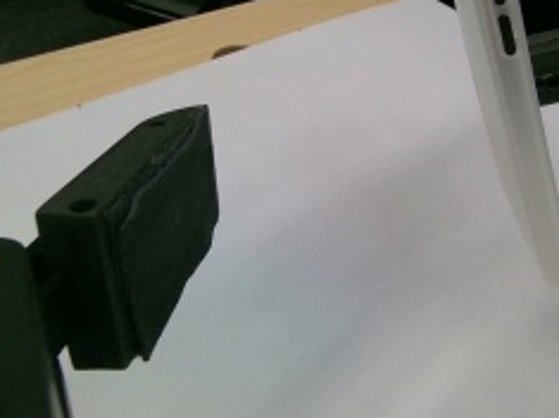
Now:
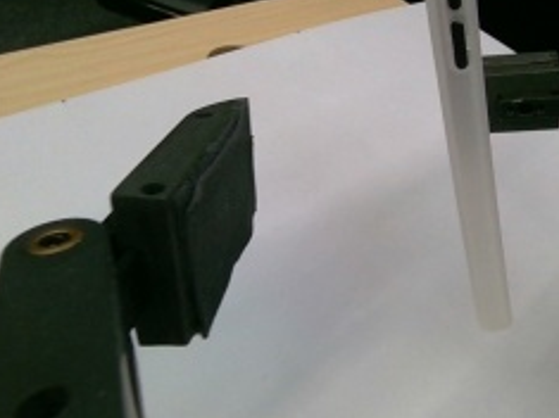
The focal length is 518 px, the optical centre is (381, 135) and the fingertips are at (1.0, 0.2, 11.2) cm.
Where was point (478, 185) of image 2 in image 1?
[537, 168]
